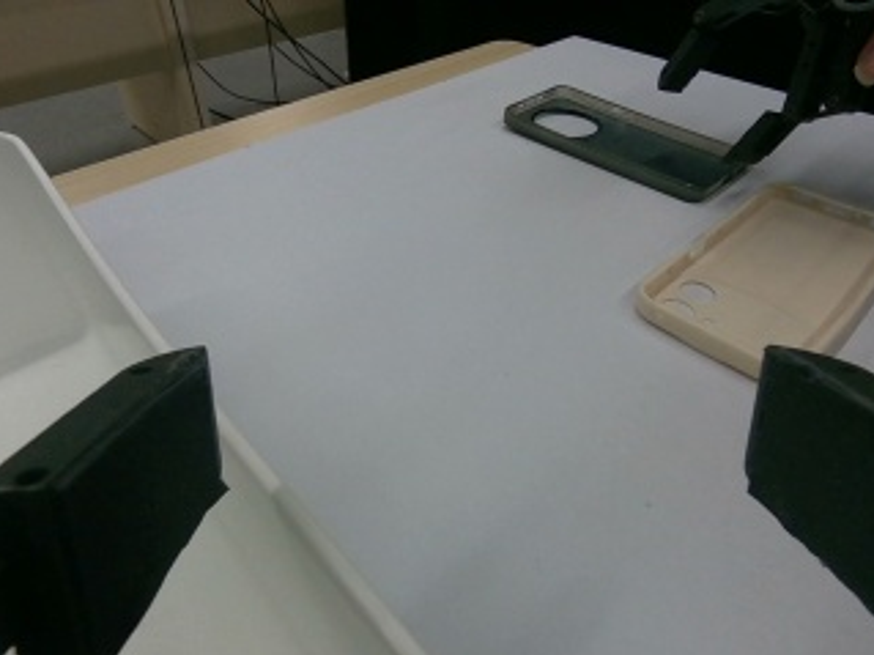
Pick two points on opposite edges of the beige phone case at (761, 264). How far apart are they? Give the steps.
True span: about 8.7 cm
Edge pixels: (707, 232), (855, 321)
Span in the image = sqrt((855 - 707)^2 + (321 - 232)^2) = 173 px
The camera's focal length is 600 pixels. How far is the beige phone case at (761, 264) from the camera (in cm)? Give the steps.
Depth = focal length * true span / span in the image = 600 * 8.7 / 173 = 30.2 cm
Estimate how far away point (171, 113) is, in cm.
174.2
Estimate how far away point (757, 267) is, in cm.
32.2
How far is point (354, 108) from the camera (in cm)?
53.6
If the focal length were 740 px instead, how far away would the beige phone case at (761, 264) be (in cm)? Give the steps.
Depth = focal length * true span / span in the image = 740 * 8.7 / 173 = 37.2 cm
